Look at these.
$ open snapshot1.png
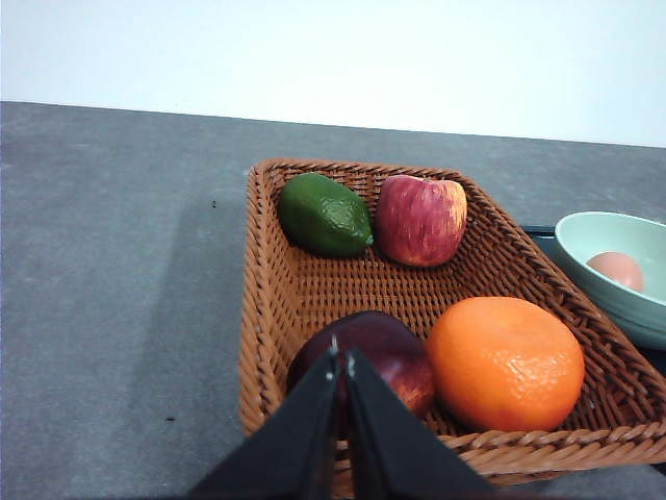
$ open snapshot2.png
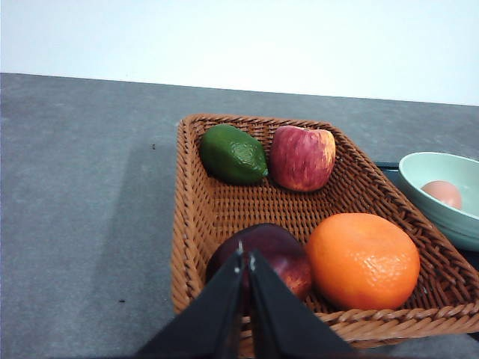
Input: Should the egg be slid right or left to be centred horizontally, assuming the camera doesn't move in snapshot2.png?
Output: left
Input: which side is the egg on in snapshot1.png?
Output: right
